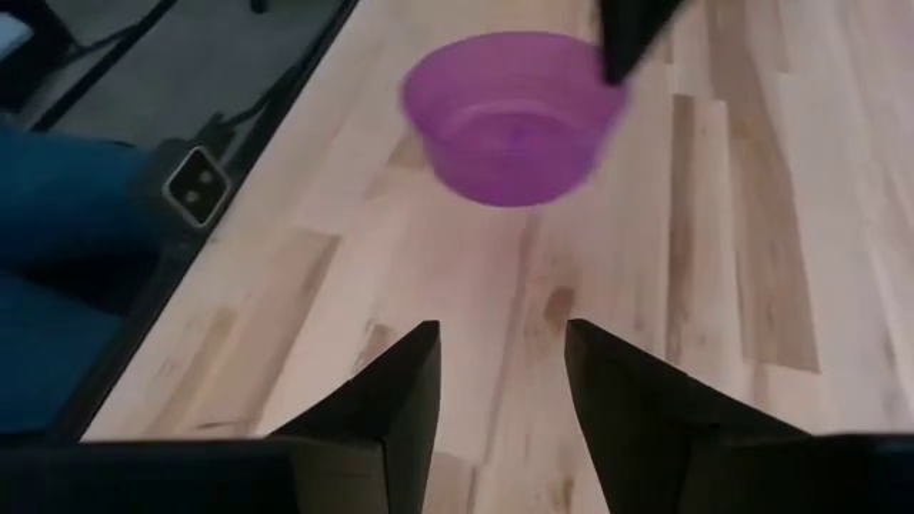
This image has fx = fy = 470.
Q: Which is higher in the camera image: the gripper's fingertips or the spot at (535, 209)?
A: the spot at (535, 209)
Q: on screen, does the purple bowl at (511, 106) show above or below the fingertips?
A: above
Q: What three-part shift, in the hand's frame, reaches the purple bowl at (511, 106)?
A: right 0.7in, up 1.7in, forward 8.3in
